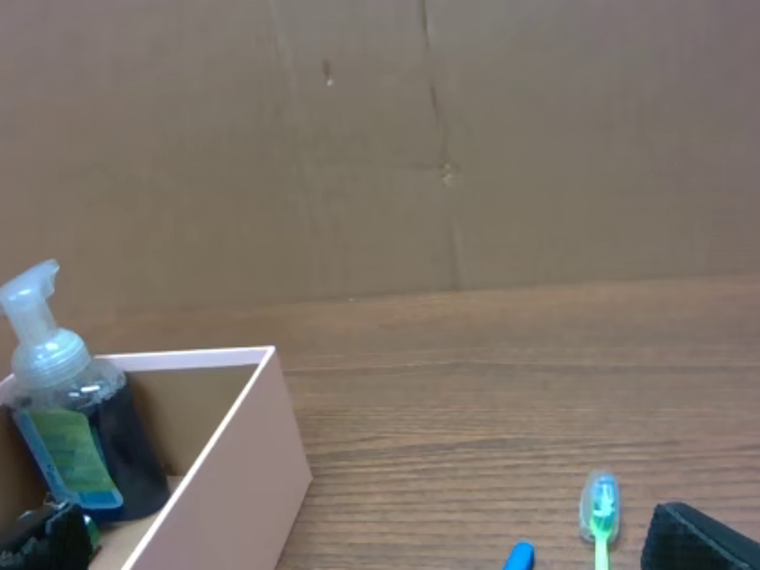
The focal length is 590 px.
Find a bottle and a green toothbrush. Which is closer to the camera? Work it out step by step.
Bottle: pixel (71, 400), depth: about 35.3 cm
Green toothbrush: pixel (599, 496), depth: about 31.2 cm
Comparison: 31.2 < 35.3
Closer: green toothbrush
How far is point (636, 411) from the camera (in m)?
0.400
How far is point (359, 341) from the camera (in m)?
0.570
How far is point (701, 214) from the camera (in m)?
0.537
